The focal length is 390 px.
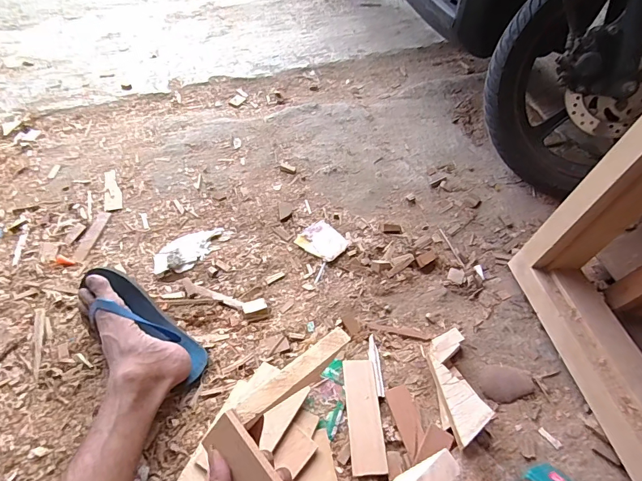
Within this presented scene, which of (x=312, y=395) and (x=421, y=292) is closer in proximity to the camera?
(x=312, y=395)

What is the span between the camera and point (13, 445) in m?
0.574

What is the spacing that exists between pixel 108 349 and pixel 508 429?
2.011ft

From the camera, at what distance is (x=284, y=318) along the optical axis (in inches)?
27.92

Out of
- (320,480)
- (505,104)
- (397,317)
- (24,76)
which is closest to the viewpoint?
(320,480)

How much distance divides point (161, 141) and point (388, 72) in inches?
29.21

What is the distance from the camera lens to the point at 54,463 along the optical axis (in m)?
0.567

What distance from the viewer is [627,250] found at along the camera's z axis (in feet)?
2.644

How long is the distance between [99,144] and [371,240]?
0.730 meters

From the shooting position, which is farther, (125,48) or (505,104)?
(125,48)

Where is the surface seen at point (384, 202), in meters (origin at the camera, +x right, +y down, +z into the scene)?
(0.147, -0.088, 0.910)

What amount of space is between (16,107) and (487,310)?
51.31 inches

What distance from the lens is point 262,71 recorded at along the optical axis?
121.9cm

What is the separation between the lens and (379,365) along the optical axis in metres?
0.650

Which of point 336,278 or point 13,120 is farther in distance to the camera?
point 13,120

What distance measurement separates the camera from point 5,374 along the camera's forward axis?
0.635 meters

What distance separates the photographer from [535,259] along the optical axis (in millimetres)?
720

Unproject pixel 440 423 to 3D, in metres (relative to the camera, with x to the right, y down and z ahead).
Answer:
(0.182, 0.279, 0.595)

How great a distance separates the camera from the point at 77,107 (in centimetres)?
108.6

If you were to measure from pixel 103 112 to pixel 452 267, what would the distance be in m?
0.998

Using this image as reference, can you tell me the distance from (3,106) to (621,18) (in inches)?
58.54

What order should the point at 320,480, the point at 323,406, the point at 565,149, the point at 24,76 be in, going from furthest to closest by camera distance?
the point at 24,76 → the point at 565,149 → the point at 323,406 → the point at 320,480

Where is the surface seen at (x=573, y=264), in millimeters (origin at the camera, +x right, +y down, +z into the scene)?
(470, 45, 728)
